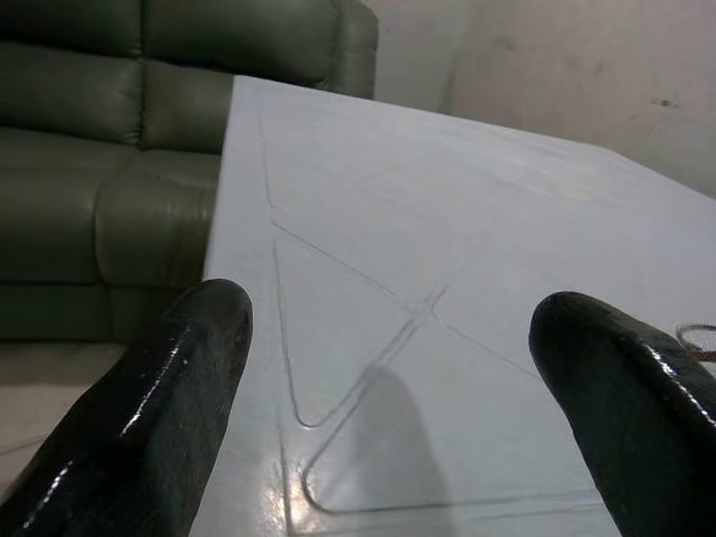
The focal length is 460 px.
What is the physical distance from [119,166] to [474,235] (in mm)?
935

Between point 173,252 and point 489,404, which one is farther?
point 173,252

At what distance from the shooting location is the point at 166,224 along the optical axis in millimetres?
880

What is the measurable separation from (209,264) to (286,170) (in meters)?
0.167

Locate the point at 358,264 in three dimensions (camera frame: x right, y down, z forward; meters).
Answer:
(-0.003, -0.003, 0.244)

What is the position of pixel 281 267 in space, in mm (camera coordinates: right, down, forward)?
(-41, -1, 225)

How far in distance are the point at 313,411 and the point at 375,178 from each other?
0.279 m

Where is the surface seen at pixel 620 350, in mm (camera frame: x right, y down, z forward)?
(41, 13, 74)

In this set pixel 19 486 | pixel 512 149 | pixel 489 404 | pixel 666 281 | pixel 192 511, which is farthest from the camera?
pixel 512 149

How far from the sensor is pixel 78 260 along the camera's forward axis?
865 mm

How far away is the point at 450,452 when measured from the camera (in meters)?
0.143

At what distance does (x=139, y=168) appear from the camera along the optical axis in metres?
1.006

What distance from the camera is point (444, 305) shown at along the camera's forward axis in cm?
22.5

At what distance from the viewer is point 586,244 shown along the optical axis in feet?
1.179

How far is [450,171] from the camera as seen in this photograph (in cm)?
47.2

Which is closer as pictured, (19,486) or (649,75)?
(19,486)

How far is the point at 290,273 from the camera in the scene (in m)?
0.221

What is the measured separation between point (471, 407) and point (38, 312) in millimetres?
1044

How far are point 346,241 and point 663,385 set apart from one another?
21.2 cm

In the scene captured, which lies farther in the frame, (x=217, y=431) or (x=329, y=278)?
(x=329, y=278)

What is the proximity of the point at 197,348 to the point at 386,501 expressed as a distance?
7.9cm

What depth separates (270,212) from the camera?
0.283m

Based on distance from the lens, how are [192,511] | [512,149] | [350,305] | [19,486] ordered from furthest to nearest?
[512,149] > [350,305] > [192,511] > [19,486]
